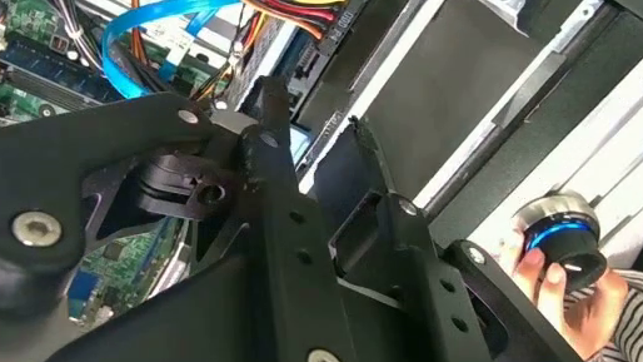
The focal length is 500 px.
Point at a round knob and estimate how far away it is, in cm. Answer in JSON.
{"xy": [561, 239], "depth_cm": 38.8}
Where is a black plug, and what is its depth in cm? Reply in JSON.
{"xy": [343, 23], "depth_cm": 16.6}
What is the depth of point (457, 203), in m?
0.192
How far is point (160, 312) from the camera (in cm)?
6.8
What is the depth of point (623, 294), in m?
0.403
